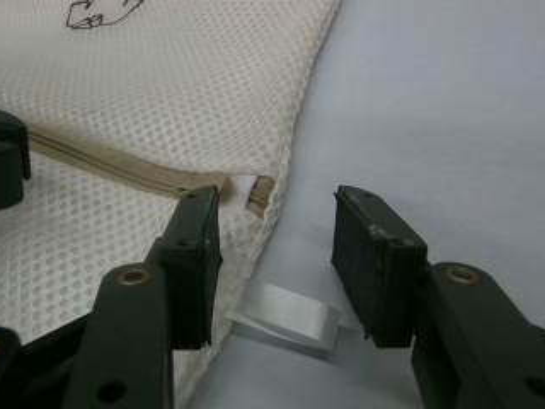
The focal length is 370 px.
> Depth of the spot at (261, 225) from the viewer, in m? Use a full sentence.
The spot at (261, 225) lies at roughly 0.102 metres from the camera.
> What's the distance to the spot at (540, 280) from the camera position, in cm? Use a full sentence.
From the lens, the spot at (540, 280) is about 9.8 centimetres away.
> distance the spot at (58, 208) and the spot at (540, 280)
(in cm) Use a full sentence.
Taking depth into account, the spot at (58, 208) and the spot at (540, 280) are 15.0 centimetres apart.
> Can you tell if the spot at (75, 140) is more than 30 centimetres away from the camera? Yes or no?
no
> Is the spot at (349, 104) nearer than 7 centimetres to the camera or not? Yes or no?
no
